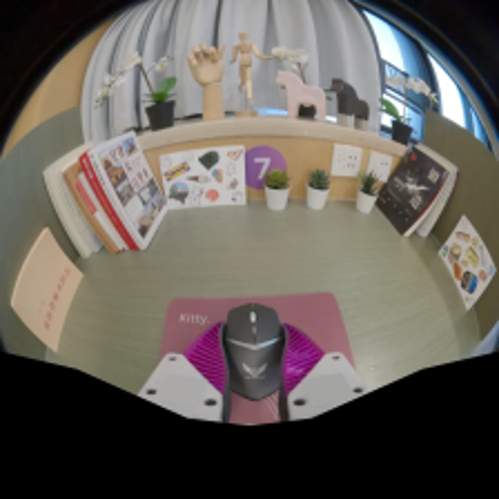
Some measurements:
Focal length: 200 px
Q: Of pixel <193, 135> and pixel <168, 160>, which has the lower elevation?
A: Pixel <168, 160>.
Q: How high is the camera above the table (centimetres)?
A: Approximately 25.6cm.
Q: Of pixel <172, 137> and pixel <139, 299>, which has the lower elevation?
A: Pixel <139, 299>.
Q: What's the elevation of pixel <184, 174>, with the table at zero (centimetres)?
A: Approximately 9.2cm.
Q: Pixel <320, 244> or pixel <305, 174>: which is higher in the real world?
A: Pixel <305, 174>.
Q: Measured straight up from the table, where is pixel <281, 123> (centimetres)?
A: Approximately 20.4cm.
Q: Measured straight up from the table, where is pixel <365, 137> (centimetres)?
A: Approximately 19.9cm.
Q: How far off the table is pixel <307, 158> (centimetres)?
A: Approximately 11.6cm.
